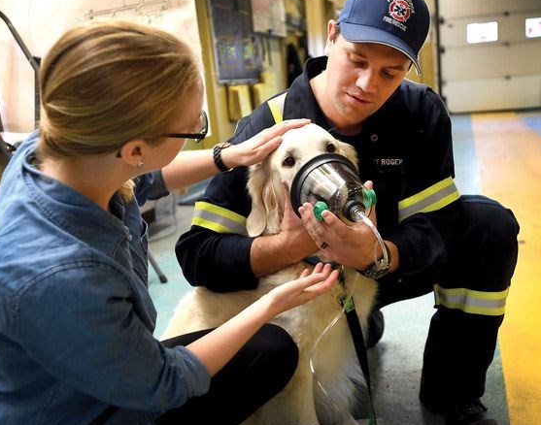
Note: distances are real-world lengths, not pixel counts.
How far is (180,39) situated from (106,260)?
430mm

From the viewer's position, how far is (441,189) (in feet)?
5.46

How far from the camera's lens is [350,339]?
1.67 m

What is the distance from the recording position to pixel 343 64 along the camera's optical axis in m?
1.56

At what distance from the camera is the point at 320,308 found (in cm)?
153

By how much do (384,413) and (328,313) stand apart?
0.53 metres

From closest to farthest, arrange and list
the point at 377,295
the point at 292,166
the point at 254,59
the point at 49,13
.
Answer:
the point at 292,166 → the point at 377,295 → the point at 49,13 → the point at 254,59

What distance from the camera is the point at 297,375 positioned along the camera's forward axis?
1.51 metres

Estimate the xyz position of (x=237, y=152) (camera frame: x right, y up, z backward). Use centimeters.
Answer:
(-9, 17, -151)

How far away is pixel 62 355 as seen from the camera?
0.90m

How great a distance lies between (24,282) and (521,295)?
2.35 metres

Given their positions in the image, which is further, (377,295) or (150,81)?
(377,295)

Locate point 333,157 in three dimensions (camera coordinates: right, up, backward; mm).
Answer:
(156, 135, -1339)

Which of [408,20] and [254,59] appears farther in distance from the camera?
[254,59]

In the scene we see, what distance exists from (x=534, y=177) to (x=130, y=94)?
4857 millimetres

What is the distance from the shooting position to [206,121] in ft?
4.15

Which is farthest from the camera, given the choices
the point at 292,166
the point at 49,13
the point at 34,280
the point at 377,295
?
the point at 49,13

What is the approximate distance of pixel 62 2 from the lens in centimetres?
384

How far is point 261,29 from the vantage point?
23.6 ft

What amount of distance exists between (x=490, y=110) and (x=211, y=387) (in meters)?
12.5

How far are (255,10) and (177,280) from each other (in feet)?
16.1

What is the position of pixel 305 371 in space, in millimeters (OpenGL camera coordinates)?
(99, -448, -1516)

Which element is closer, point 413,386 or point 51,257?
point 51,257
